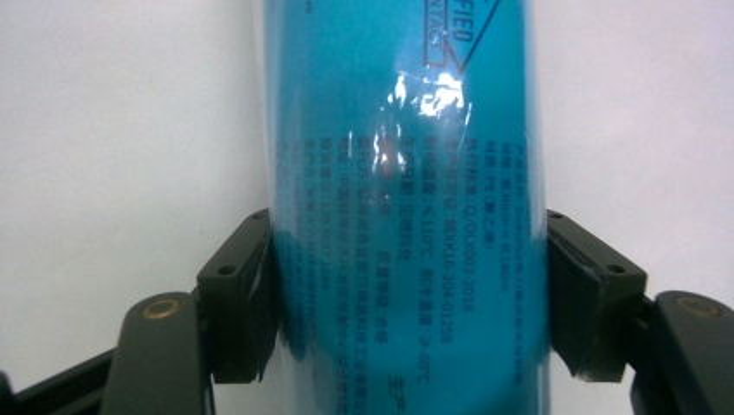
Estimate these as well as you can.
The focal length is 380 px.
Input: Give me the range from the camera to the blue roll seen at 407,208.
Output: Approximately 6.1 centimeters.
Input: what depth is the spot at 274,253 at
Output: Approximately 7.8 centimeters.
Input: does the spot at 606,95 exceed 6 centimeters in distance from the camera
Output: Yes.
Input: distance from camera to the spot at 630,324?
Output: Approximately 6.7 centimeters.
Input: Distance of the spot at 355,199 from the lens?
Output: Approximately 6.2 centimeters.
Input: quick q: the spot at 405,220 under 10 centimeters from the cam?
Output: Yes.
